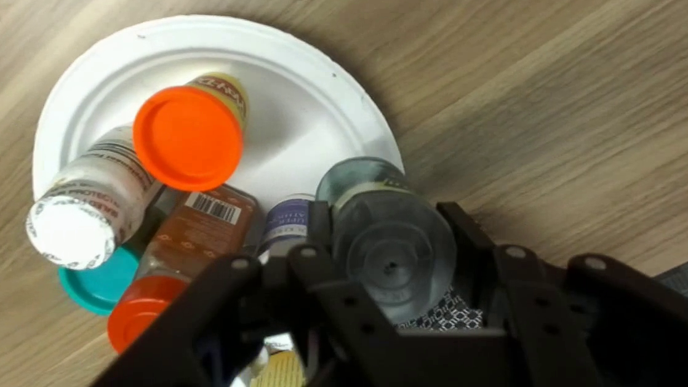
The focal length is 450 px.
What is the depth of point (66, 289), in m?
0.251
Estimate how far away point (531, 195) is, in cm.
26.8
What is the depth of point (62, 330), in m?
0.348
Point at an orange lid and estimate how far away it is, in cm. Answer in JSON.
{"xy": [151, 293], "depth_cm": 18.8}
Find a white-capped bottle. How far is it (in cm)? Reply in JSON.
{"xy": [85, 215], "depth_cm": 19.6}
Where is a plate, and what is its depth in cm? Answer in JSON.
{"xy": [317, 124], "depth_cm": 25.7}
